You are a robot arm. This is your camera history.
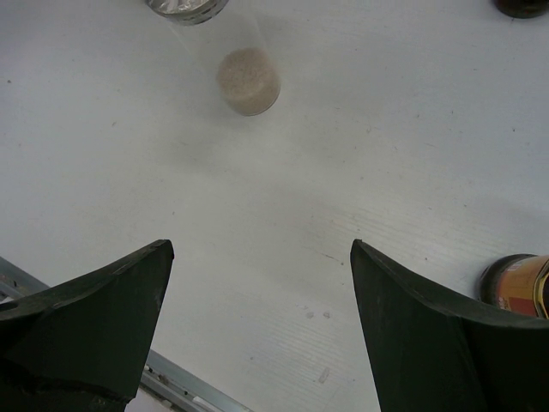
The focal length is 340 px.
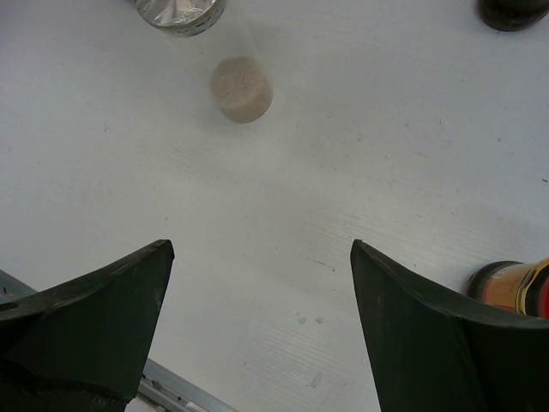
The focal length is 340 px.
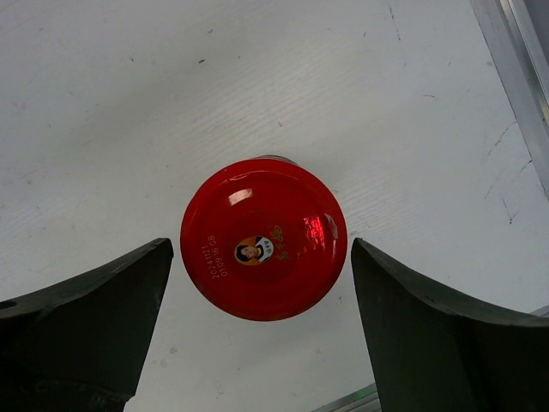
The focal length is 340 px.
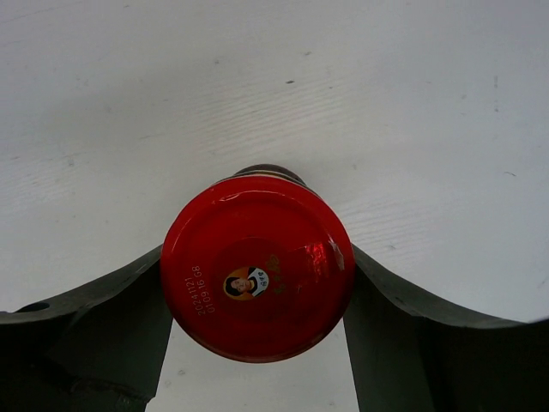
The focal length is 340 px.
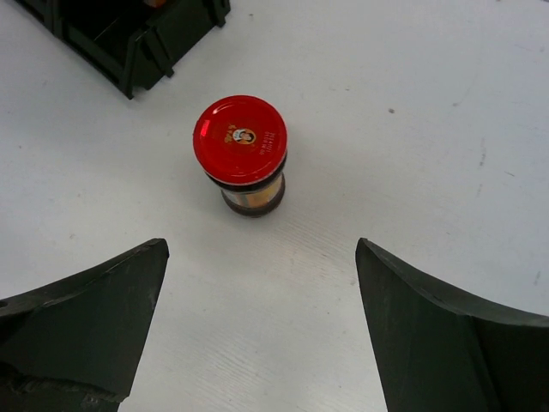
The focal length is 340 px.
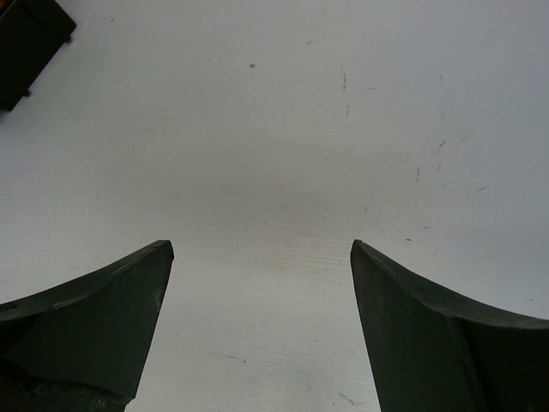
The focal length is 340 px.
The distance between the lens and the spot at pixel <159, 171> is 38 cm.
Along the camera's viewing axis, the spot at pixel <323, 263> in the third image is 13 cm out.
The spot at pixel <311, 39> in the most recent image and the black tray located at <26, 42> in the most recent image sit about 34 cm from each other.
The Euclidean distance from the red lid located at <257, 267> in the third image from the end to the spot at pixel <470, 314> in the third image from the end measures 6 cm.
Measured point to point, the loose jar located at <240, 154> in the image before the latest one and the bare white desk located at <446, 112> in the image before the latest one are 27 cm apart.
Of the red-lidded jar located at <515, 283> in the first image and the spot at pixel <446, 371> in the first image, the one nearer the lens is the spot at pixel <446, 371> in the first image.
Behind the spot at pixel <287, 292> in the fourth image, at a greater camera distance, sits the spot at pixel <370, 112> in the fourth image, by 12 cm.
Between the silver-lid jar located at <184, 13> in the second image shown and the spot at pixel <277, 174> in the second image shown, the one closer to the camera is the silver-lid jar located at <184, 13> in the second image shown.
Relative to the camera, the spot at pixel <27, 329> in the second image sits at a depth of 6 cm.
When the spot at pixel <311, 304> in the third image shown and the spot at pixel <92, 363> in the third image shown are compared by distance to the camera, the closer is the spot at pixel <92, 363> in the third image shown.
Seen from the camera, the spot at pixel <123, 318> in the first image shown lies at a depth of 10 cm.
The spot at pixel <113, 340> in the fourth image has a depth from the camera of 8 cm.
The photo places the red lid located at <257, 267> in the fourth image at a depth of 11 cm.
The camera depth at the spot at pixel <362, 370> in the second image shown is 29 cm.
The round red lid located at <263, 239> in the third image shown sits 13 cm from the camera.
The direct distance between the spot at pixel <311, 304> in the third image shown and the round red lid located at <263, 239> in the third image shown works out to 3 cm.
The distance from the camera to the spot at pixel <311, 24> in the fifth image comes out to 41 cm.
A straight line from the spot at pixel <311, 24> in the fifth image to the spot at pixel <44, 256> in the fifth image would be 40 cm long.
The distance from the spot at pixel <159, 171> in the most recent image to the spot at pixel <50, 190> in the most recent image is 14 cm.
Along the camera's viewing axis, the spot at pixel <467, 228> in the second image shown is 30 cm out.
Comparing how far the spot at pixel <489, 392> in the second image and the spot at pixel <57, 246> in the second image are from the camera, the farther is the spot at pixel <57, 246> in the second image.
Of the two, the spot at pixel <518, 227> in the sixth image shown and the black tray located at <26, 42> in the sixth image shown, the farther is the black tray located at <26, 42> in the sixth image shown.
